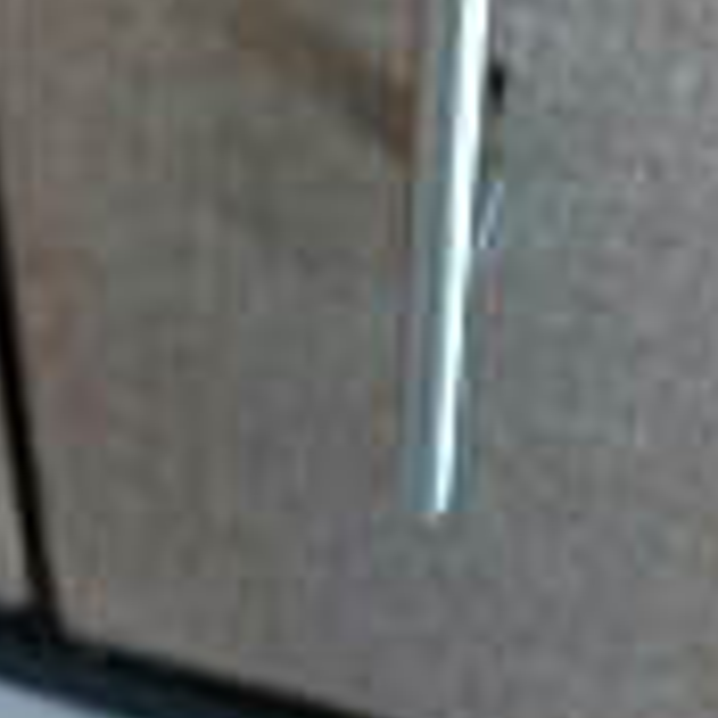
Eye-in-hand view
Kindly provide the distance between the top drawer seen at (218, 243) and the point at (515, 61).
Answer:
~75 millimetres
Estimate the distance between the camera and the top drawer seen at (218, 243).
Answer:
~233 millimetres
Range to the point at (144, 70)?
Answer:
~220 millimetres
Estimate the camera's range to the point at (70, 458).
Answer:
~270 millimetres
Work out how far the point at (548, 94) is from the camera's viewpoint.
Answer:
~201 millimetres
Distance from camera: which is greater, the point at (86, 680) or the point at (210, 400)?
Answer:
the point at (86, 680)
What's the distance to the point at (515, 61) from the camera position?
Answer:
~199 millimetres
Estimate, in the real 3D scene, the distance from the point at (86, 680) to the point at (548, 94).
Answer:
~185 millimetres
